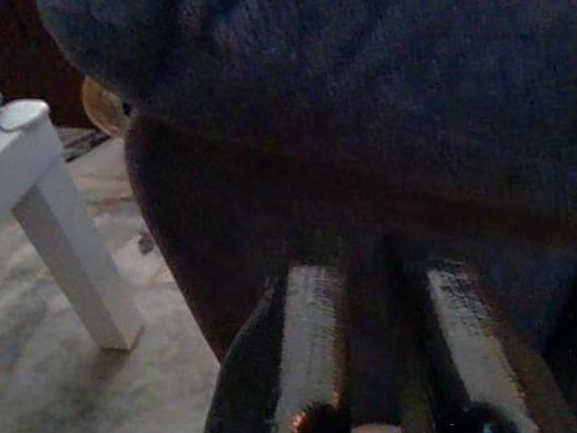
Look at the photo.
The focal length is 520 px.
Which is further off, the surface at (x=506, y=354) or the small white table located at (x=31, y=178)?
The small white table located at (x=31, y=178) is more distant.
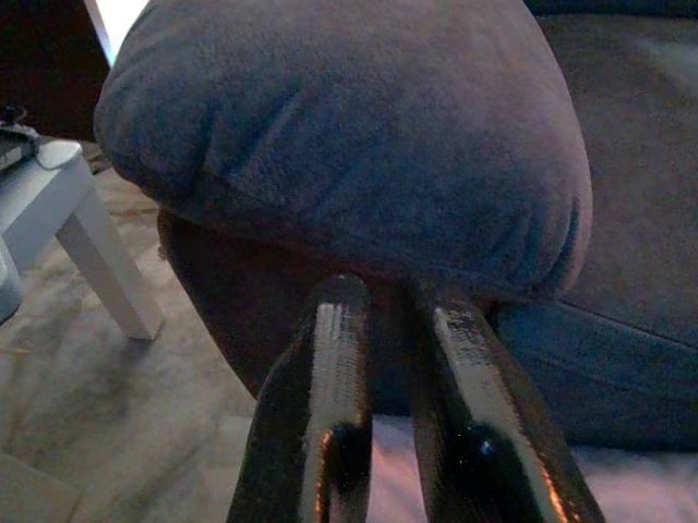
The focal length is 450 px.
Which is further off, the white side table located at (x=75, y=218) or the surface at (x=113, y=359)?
The surface at (x=113, y=359) is more distant.
